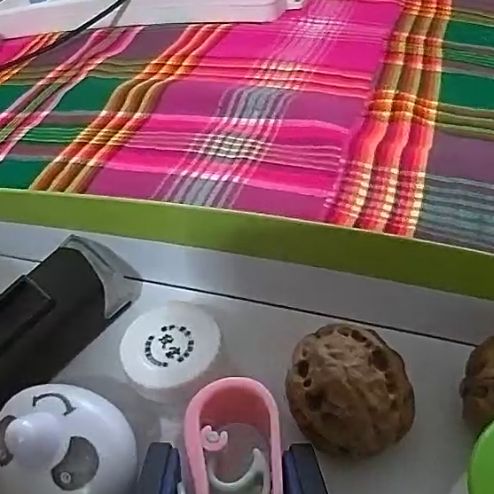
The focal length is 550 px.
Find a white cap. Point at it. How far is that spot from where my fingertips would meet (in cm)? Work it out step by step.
Where the fingertips would meet: pixel (228, 473), depth ≈ 12.9 cm
White cap: pixel (171, 347), depth ≈ 13.6 cm
Ahead = object depth - fingertip depth = 13.6 - 12.9 = 0.7 cm
Right of the fingertips ≈ -1.4 cm
Down from the fingertips ≈ -3.0 cm
Total distance = sqrt(ahead^2 + right^2 + down^2) = sqrt(0.7^2 + (-1.4)^2 + (-3.0)^2) = 3.4 cm
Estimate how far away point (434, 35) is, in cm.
26.8
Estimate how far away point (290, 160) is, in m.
0.21
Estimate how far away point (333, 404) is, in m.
0.12
